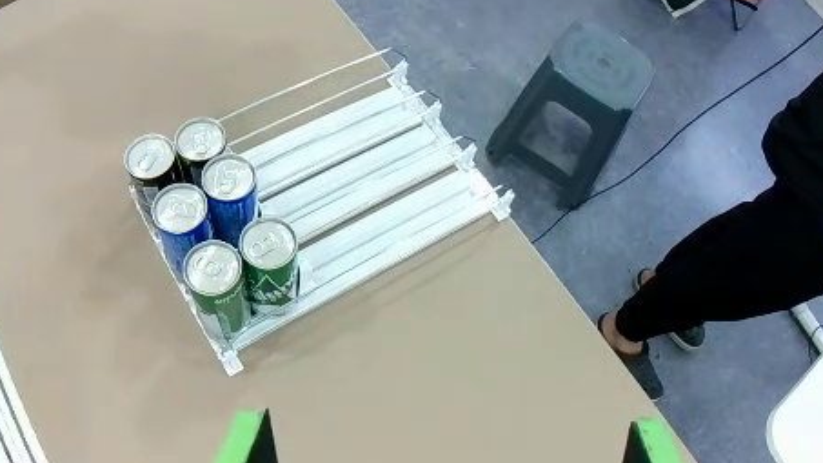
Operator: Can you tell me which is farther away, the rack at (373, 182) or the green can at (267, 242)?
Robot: the rack
